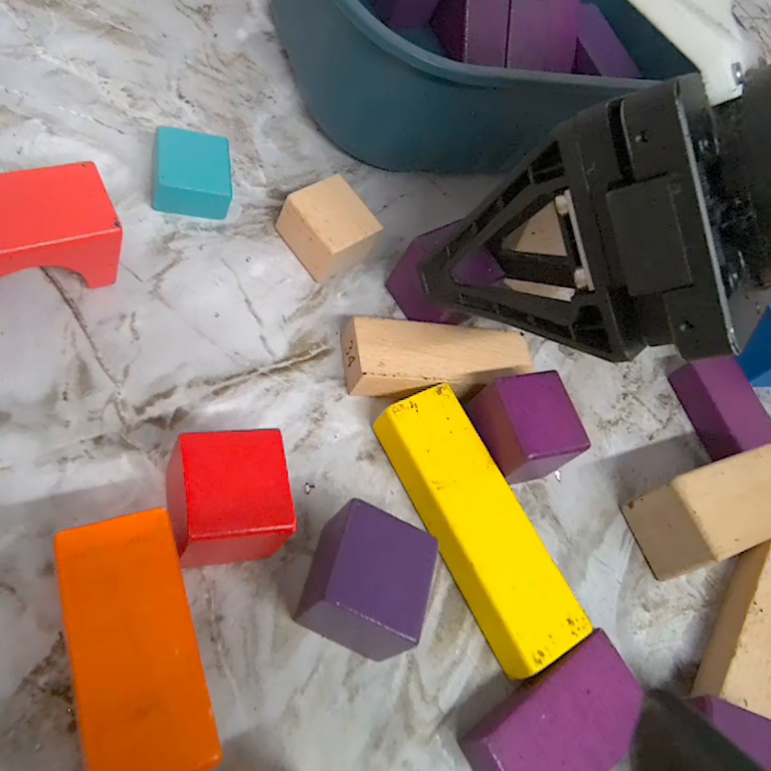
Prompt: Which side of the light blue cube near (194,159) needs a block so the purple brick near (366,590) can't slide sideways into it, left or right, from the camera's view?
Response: right

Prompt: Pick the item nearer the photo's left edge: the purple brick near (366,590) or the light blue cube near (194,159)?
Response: the light blue cube

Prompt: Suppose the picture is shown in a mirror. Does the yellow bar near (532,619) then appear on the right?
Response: no

